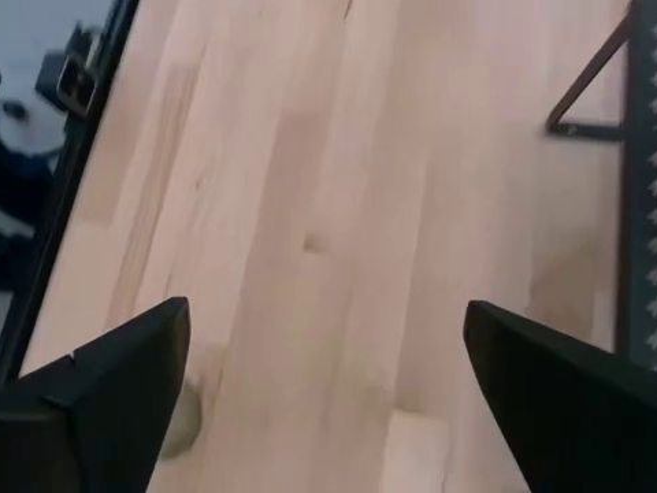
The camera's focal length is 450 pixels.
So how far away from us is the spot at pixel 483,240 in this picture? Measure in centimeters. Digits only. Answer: 38.4
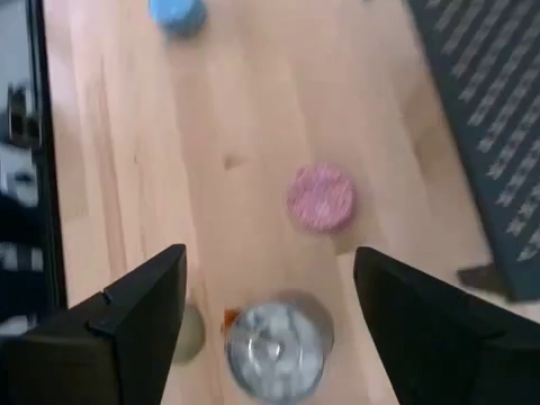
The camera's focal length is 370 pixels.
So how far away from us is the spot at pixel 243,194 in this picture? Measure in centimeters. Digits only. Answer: 39.1
